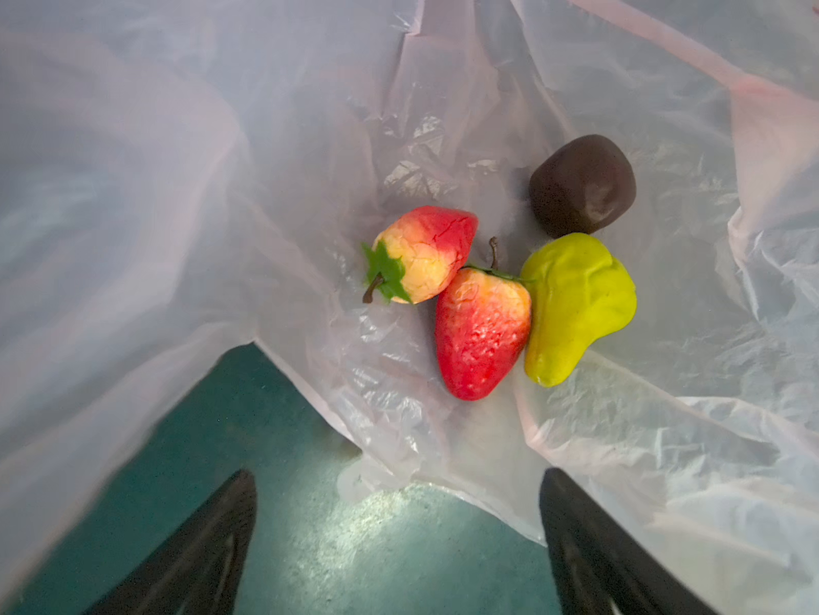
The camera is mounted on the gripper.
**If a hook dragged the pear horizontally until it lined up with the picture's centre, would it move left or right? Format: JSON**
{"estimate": "left"}

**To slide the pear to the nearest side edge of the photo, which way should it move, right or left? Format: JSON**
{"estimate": "right"}

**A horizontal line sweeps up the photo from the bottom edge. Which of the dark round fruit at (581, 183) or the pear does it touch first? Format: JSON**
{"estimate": "the pear"}

